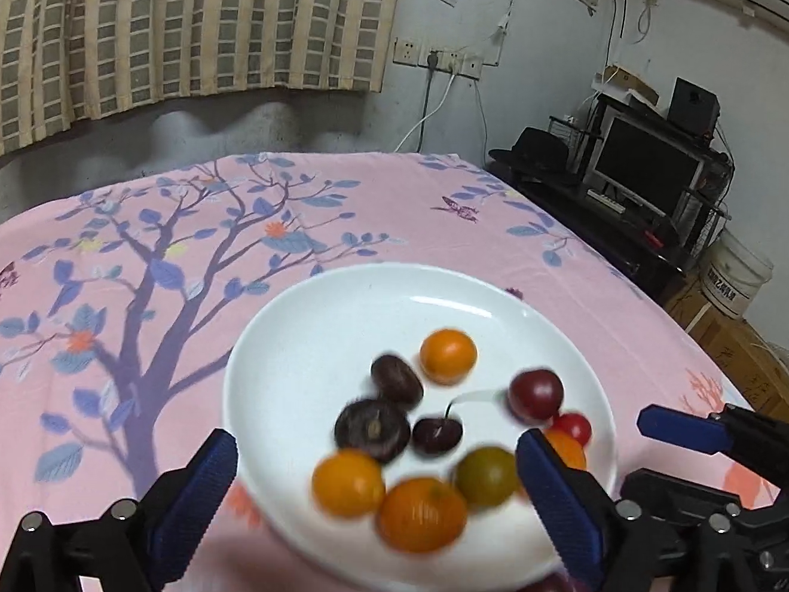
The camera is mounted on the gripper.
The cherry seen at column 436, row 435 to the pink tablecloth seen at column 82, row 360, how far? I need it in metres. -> 0.265 metres.
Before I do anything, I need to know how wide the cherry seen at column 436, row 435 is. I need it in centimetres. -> 2.9 centimetres.
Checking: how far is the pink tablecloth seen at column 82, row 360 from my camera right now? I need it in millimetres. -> 219 millimetres.
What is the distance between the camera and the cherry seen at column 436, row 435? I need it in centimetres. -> 19.7 centimetres.
